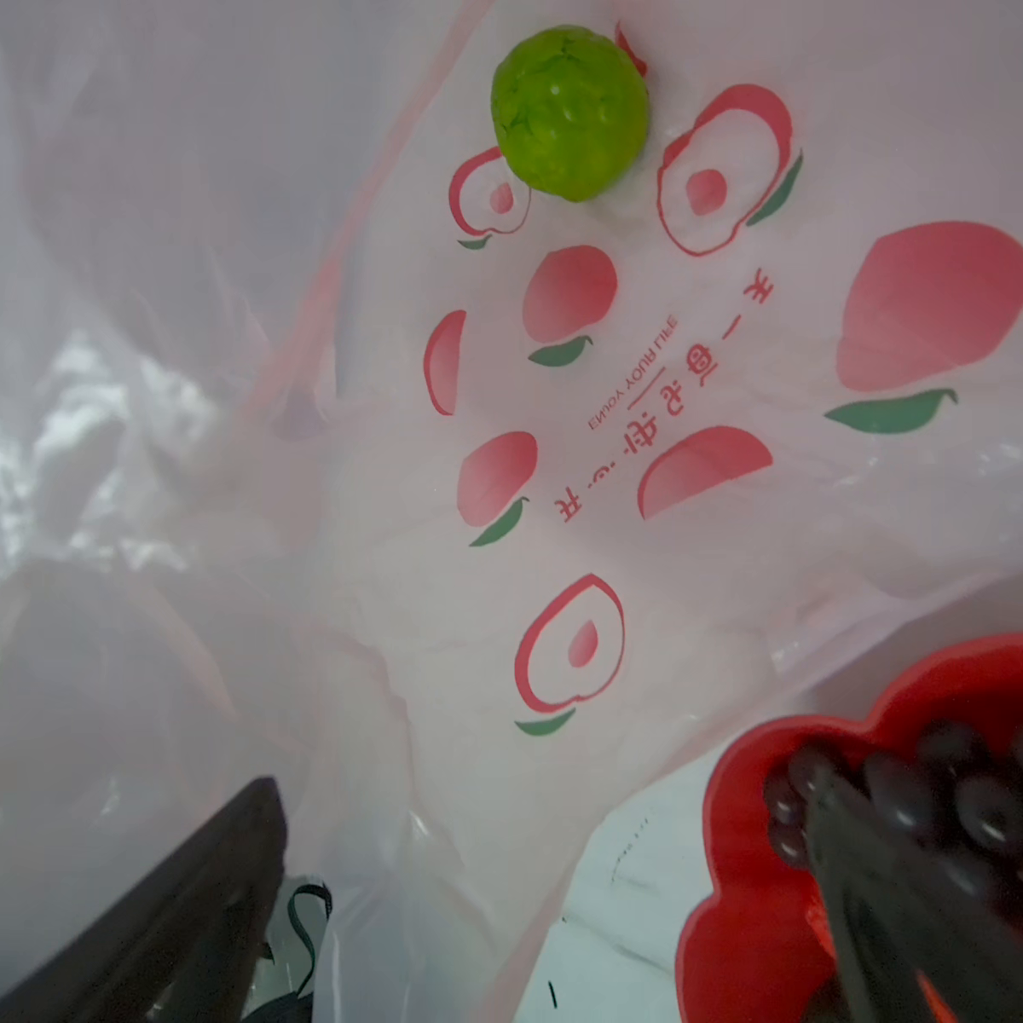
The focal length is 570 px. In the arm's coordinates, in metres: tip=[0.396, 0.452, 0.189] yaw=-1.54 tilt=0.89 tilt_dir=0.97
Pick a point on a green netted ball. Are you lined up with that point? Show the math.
Green netted ball: pixel (569, 112)
Spot straight below the gripper: (864, 643)
Error right in the picture ≈ -0.093 m
Error up in the picture ≈ 0.199 m
Picture right, in the arm's axes = (cos(yaw), sin(yaw)) = (cos(-1.54), sin(-1.54)) = (0.031, -1.000)
Picture up, in the arm's axes = (-sin(yaw), cos(yaw)) = (1.000, 0.031)
Move = error right * picture right + error up * picture up = -0.093 * (0.031, -1.000) + 0.199 * (1.000, 0.031) = (0.196, 0.099) m
Target = tip + move = (0.396, 0.452) + (0.196, 0.099) = (0.592, 0.551) m
Distance to move = sqrt(0.196^2 + 0.099^2) = 0.220 m
Lined up (within 0.02 m)? 0.220 >= 0.02, so no
